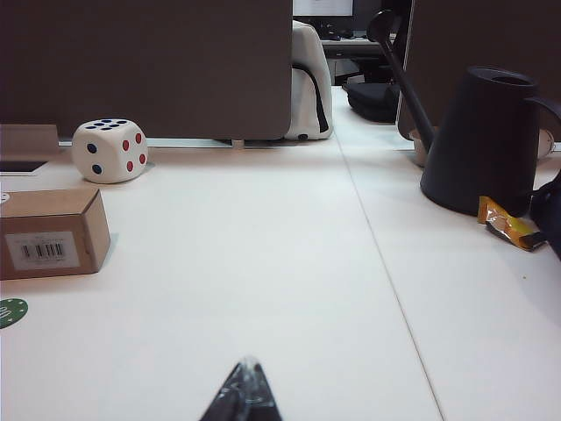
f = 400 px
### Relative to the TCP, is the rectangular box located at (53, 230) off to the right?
no

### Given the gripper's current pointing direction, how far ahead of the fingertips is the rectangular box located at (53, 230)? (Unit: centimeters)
~24 cm

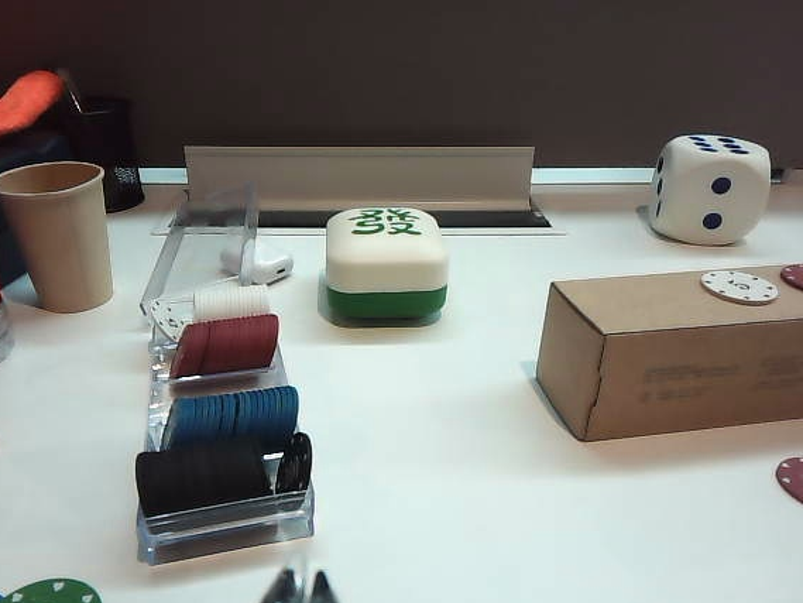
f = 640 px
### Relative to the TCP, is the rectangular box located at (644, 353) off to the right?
yes

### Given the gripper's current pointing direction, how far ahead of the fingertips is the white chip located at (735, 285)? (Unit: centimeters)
~26 cm

